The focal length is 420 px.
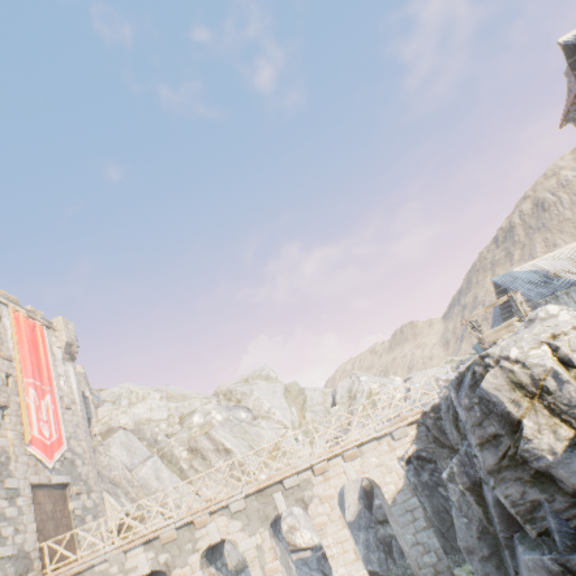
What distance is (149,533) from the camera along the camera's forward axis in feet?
54.5

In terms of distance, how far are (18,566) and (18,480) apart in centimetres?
345

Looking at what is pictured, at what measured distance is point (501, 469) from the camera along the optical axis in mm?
10648

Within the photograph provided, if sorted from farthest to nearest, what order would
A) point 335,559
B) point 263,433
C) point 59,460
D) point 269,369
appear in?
1. point 269,369
2. point 263,433
3. point 59,460
4. point 335,559

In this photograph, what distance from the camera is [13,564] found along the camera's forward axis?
1575 centimetres

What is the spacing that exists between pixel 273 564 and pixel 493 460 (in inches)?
393

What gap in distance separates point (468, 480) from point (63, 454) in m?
20.1

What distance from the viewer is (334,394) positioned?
4412 cm

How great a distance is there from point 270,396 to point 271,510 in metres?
23.8

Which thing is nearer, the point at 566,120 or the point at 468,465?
the point at 468,465

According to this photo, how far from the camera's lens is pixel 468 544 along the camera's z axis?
13127mm

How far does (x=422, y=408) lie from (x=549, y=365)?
8984mm

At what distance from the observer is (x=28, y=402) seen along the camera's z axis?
67.7 ft

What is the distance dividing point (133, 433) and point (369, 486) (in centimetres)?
1870

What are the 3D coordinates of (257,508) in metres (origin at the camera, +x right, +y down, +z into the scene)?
(-1.27, 9.08, 16.71)

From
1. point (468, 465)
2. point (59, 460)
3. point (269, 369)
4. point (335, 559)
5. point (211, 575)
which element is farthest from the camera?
point (269, 369)

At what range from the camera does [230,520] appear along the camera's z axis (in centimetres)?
1664

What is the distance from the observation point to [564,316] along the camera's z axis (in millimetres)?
9665

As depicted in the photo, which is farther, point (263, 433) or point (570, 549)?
point (263, 433)

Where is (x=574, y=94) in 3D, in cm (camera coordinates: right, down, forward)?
(1364, -919, 2057)

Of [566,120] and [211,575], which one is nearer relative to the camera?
[211,575]

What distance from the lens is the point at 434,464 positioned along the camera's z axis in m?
19.1

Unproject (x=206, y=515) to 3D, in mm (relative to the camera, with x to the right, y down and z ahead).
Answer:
(-3335, 9301, 16587)
